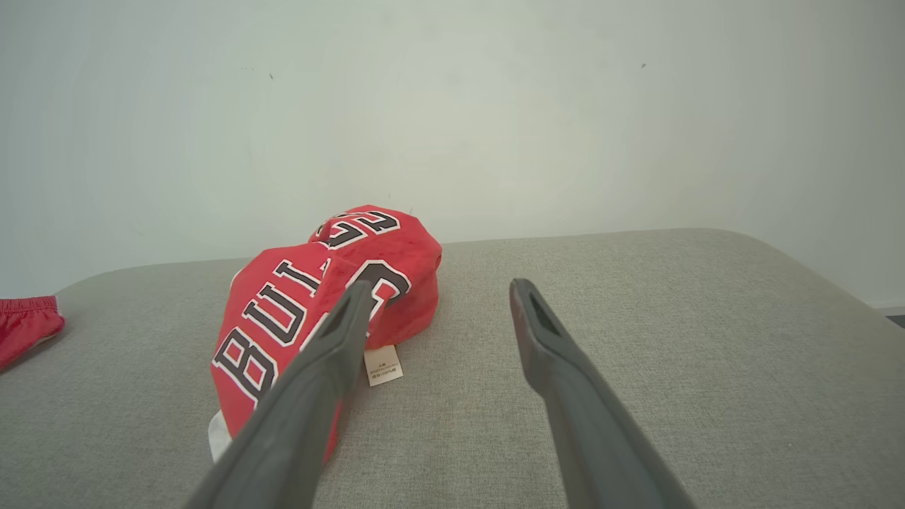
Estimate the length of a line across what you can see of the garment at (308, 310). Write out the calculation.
Actual size ≈ 17.3 cm
Edges: (211, 365), (434, 239)
Size in the image = sqrt((434 - 211)^2 + (365 - 239)^2) = 256 px
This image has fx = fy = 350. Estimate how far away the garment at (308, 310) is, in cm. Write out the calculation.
Depth = focal length * actual size / size in the image = 350 * 17.3 / 256 = 23.7 cm
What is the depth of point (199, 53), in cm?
52.8
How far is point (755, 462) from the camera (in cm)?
19.0
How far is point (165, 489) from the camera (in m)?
0.211
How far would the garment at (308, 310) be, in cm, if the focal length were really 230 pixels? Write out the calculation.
Depth = focal length * actual size / size in the image = 230 * 17.3 / 256 = 15.5 cm
